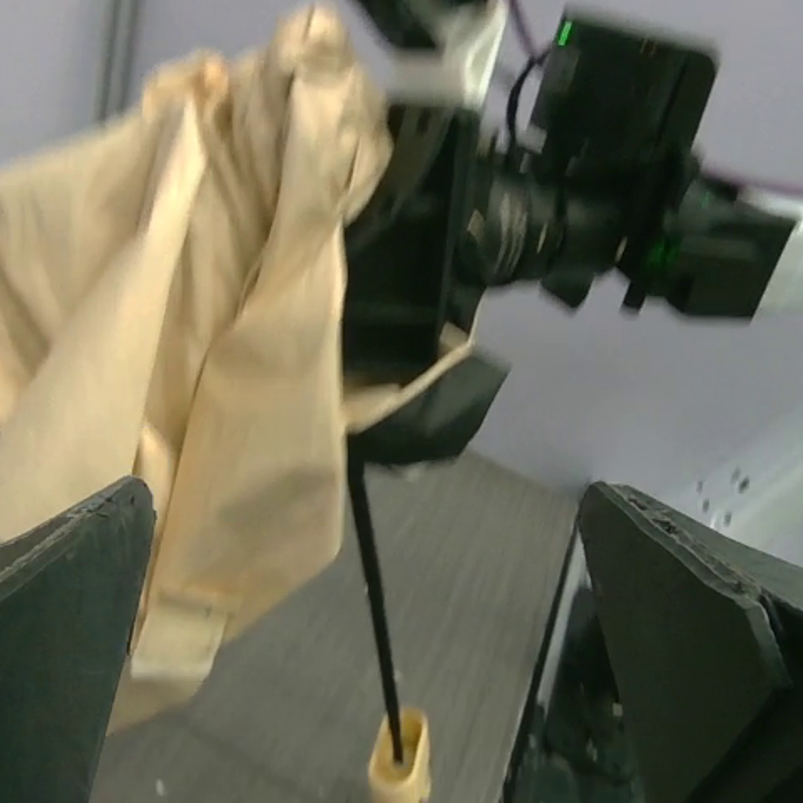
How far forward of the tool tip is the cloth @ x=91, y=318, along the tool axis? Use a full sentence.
The fingertips would come level with the cloth @ x=91, y=318 after a forward move of 6.5 centimetres.

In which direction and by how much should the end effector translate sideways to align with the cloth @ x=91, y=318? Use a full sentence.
The lateral offset of the cloth @ x=91, y=318 from the gripper fingertips is 8.1 centimetres to the left.

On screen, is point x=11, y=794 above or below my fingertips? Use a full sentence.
Point x=11, y=794 appears below the fingertips in the picture.

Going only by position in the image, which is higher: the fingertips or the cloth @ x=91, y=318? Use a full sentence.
The cloth @ x=91, y=318 is higher in the image.

